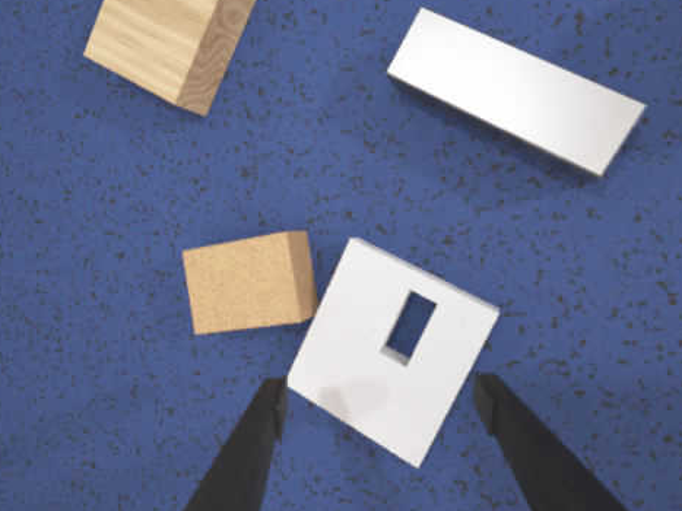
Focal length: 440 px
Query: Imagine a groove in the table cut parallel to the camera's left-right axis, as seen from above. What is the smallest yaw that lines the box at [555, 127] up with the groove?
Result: 30°
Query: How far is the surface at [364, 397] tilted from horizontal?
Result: 0°
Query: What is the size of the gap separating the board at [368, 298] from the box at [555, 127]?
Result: 5.7 cm
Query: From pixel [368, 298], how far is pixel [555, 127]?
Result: 9.2 cm
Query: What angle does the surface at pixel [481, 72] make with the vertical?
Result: 90°
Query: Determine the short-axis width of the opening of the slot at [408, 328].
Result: 1.2 cm
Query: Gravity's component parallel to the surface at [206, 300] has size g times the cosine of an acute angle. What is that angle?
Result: 90°
